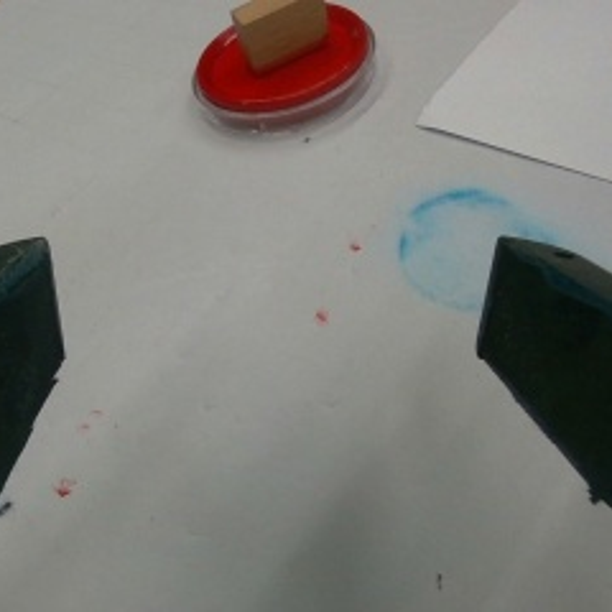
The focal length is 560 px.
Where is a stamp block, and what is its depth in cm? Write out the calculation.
Position in the image: (279, 31)
Opposite edges: (238, 35), (322, 35)
Span in the image = 322 − 238 = 84 px
Actual span ≈ 3.4 cm
Distance = focal length × actual span ÷ span in the image = 560 × 3.4 ÷ 84 = 22.7 cm
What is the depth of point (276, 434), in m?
0.156
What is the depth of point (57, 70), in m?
0.316
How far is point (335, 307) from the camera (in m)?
0.176
